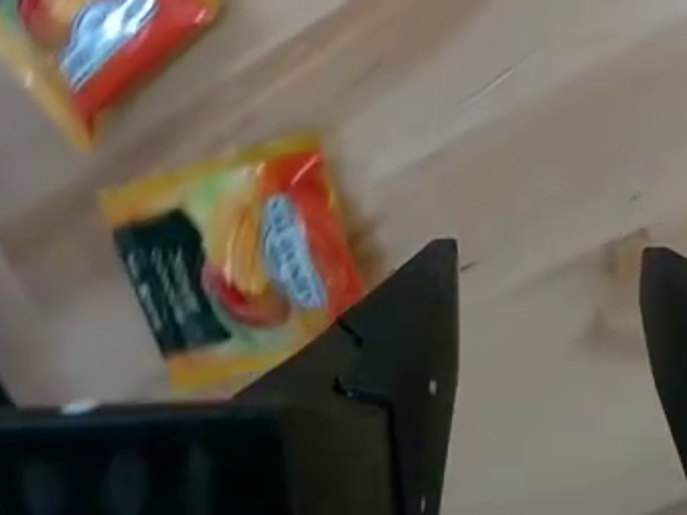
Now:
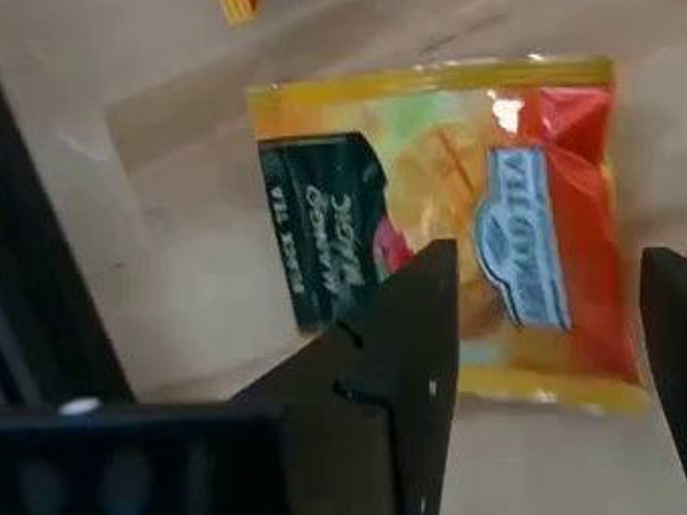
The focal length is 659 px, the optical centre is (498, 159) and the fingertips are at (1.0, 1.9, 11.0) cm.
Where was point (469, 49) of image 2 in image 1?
[239, 141]
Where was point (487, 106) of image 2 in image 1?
[254, 174]
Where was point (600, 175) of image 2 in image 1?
[327, 203]
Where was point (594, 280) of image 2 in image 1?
[335, 268]
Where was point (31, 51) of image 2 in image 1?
out of view
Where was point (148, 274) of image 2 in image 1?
[40, 345]
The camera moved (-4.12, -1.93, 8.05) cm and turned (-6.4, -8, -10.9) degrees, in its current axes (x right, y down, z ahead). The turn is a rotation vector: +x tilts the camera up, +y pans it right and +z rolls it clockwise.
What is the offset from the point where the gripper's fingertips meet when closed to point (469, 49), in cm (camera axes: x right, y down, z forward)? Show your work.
Same point in image 1: (239, 141)
Lens distortion: small
With the camera's turn undone = (239, 141) rotated by (6.4, 8, 10.9) degrees = (352, 31)
Shift in x = 352 - 469 = -117 px
Pixels from centre = 352 - 498 = -146 px
Depth = (focal length * move right - pixels from centre * move ahead) / shift = (659 * (-4.12) - (-146) * 8.05) / (-117) = (-2715.08 - (-1175.3)) / (-117) = -1539.78 / (-117) = 13.2 cm
Right of the camera = (x - centre x) * depth / focal length = (469 - 498) * 13.2 / 659 = -0.6 cm
Down from the camera = (y - centre y) * depth / focal length = (49 - 159) * 13.2 / 659 = -2.2 cm
Offset = (right, down, depth) - fingertips = (-0.6, -2.2, 13.2) - (1.0, 1.9, 11.0) = (-1.6, -4.1, 2.2) cm
If I closed now, would that point be between the fingertips? no
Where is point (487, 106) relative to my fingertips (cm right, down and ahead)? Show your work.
Same point in image 1: (254, 174)
Lens distortion: small
With the camera's turn undone = (254, 174) rotated by (6.4, 8, 10.9) degrees = (361, 65)
Shift in x = 361 - 487 = -126 px
Pixels from centre = 361 - 498 = -137 px
Depth = (focal length * move right - pixels from centre * move ahead) / shift = (659 * (-4.12) - (-137) * 8.05) / (-126) = (-2715.08 - (-1102.85)) / (-126) = -1612.23 / (-126) = 12.8 cm
Right of the camera = (x - centre x) * depth / focal length = (487 - 498) * 12.8 / 659 = -0.2 cm
Down from the camera = (y - centre y) * depth / focal length = (106 - 159) * 12.8 / 659 = -1.0 cm
Offset = (right, down, depth) - fingertips = (-0.2, -1.0, 12.8) - (1.0, 1.9, 11.0) = (-1.2, -2.9, 1.8) cm
If I closed now, would that point be between the fingertips? no
